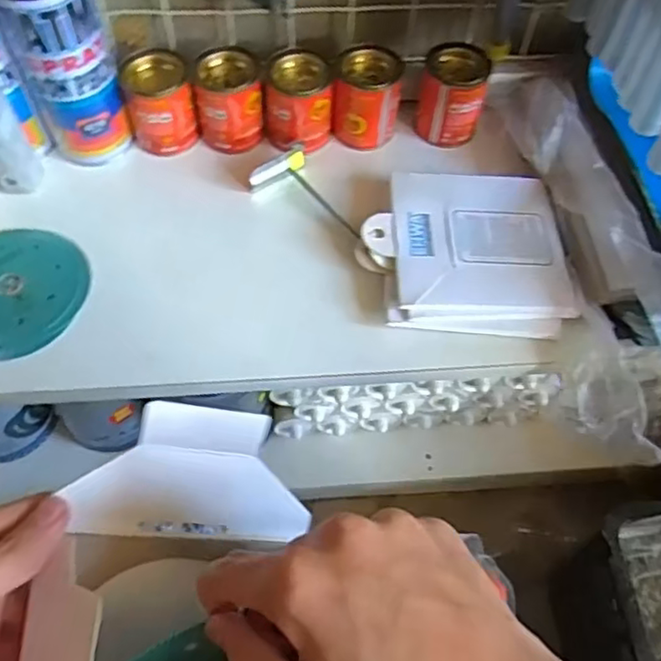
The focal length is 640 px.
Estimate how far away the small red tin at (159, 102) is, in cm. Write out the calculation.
Endpoints: (147, 49), (172, 155)
Actual span ≈ 9.1 cm
Span in the image = √((172 - 147)² + (155 - 49)²) = 109 px
Depth = focal length × actual span / span in the image = 640 × 9.1 / 109 = 53.4 cm
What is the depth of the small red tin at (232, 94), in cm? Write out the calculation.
Endpoints: (223, 47), (235, 154)
Actual span ≈ 9.0 cm
Span in the image = √((235 - 223)² + (154 - 47)²) = 108 px
Depth = focal length × actual span / span in the image = 640 × 9.0 / 108 = 53.3 cm
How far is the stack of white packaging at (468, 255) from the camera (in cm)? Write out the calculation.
Endpoints: (354, 253), (564, 253)
Actual span ≈ 16.2 cm
Span in the image = 564 - 354 = 210 px
Depth = focal length × actual span / span in the image = 640 × 16.2 / 210 = 49.4 cm
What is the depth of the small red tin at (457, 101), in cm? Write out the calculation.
Endpoints: (463, 42), (441, 147)
Actual span ≈ 9.3 cm
Span in the image = √((463 - 441)² + (147 - 42)²) = 107 px
Depth = focal length × actual span / span in the image = 640 × 9.3 / 107 = 55.6 cm
